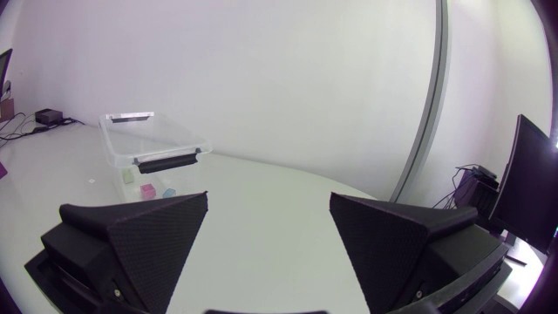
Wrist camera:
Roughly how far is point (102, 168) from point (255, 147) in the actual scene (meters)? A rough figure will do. 0.57 m
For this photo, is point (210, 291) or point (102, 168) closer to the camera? point (210, 291)
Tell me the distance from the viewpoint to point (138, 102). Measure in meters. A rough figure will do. 0.69 m
